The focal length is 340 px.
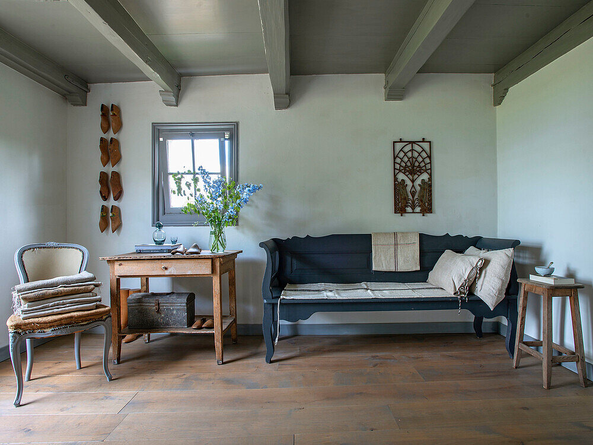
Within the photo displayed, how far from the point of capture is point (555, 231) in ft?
9.28

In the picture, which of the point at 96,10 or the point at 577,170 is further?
the point at 577,170

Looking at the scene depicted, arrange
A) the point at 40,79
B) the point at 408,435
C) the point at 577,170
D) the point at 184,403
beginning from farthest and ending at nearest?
the point at 40,79 → the point at 577,170 → the point at 184,403 → the point at 408,435

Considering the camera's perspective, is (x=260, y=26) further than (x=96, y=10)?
Yes

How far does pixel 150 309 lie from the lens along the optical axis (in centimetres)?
291

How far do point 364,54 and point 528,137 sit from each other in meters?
1.66

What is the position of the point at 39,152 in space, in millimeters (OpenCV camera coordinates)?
(-2458, -665, 3271)

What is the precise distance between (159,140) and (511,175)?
3.54 metres

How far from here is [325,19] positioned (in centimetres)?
265

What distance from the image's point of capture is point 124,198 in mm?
3571

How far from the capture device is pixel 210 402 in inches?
84.7

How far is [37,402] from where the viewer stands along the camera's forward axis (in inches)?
84.9

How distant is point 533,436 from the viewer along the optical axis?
71.0 inches

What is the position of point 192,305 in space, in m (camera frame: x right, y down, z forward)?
(-0.93, 0.74, 3.07)

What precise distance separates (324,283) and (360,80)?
6.92 feet

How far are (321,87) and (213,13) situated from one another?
4.43 feet

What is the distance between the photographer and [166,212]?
3.56m

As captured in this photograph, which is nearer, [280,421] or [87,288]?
[280,421]

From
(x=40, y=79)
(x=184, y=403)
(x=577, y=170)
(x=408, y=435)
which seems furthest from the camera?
(x=40, y=79)

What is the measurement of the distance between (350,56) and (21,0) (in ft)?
8.37

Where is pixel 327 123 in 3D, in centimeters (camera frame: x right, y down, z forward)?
(32, -102, 356)

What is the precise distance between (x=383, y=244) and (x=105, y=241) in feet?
9.29

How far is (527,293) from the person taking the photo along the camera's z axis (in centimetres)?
268
